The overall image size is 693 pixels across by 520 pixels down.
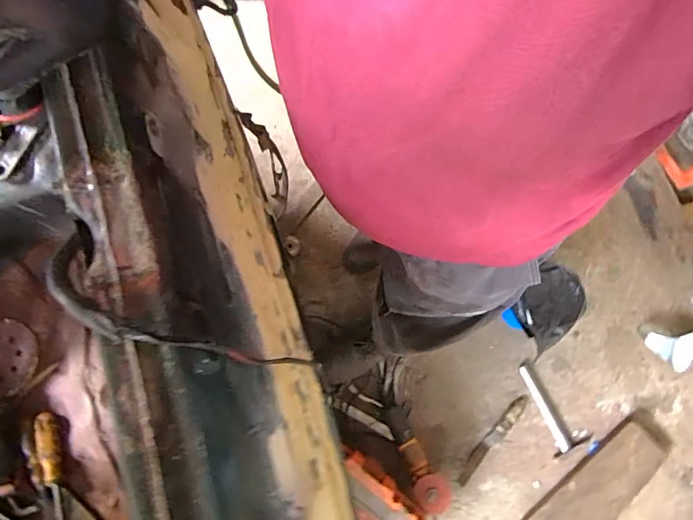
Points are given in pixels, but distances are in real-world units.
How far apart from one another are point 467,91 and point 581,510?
4.633ft

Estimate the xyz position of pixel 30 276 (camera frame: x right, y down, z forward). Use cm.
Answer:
(-52.1, 2.7, 75.2)

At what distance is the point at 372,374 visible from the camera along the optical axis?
1.34 m

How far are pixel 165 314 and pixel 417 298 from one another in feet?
1.29

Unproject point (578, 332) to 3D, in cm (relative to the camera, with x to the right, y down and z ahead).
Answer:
(72.8, 22.8, 139.4)

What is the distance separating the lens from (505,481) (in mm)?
1300

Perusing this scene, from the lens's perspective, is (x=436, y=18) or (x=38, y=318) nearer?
(x=436, y=18)

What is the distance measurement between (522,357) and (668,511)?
573mm

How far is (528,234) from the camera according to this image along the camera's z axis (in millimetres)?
439

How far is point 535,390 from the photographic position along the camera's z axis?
134.4 cm

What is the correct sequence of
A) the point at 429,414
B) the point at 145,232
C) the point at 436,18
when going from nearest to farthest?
the point at 436,18 < the point at 145,232 < the point at 429,414

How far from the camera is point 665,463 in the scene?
129.3 centimetres

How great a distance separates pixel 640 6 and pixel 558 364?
1.38m

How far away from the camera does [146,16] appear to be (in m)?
0.52

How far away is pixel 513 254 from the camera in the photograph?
48.6cm

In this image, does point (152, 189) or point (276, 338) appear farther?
point (276, 338)

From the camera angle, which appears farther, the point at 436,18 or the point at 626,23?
the point at 436,18

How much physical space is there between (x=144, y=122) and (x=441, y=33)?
0.31 metres

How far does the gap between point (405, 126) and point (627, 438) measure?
139.8cm

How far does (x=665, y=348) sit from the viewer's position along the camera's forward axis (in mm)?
1350

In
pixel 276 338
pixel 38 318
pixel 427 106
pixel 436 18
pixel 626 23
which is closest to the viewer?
pixel 626 23

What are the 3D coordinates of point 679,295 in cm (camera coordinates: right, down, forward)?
(106.1, 11.4, 140.6)

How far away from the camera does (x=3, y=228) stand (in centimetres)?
68.9
